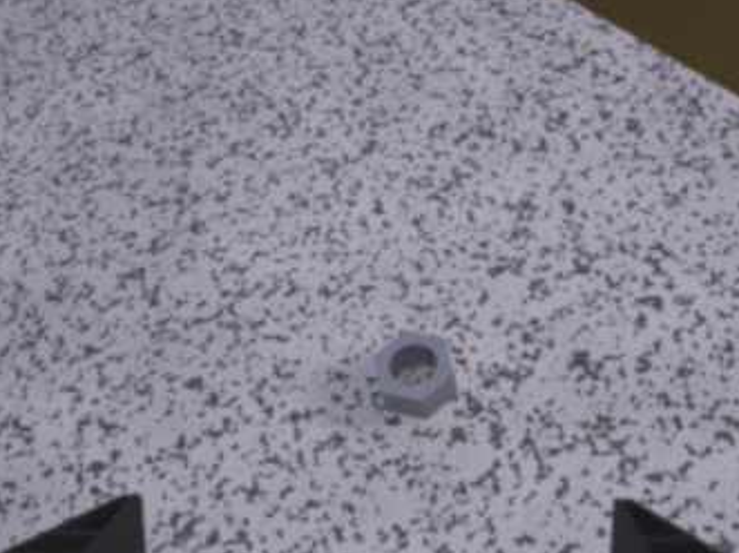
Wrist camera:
[request] Find the distance between point 39,12 and the nut at 407,357. [inches]
[reply] 15.9
[request] How far off is point 1,101 from point 168,197? [inches]
[reply] 6.3
[request] From the camera's point of view, is the nut at 407,357 more than 7 inches away? True or false?
[reply] True
